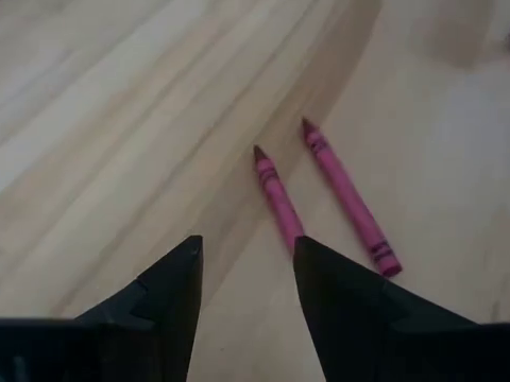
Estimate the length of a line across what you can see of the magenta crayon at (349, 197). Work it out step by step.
Physical span: about 9.3 cm
Endpoints: (305, 119), (393, 275)
Span in pixels = sqrt((393 - 305)^2 + (275 - 119)^2) = 179 px
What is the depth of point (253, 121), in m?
0.195
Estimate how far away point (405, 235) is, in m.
0.159
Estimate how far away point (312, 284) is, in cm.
8.9
